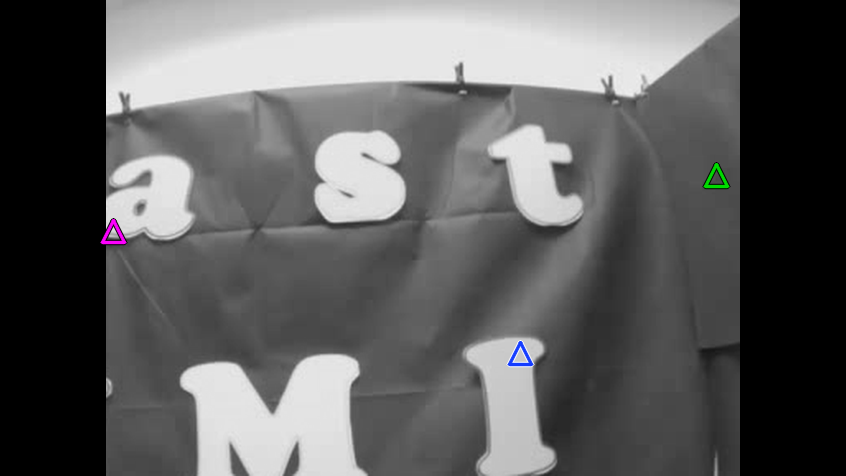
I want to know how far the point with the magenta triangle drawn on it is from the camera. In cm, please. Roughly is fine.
104

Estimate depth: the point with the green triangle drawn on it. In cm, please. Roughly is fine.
112

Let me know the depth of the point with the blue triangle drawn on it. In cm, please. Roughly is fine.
105

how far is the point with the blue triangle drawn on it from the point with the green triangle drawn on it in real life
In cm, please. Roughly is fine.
70

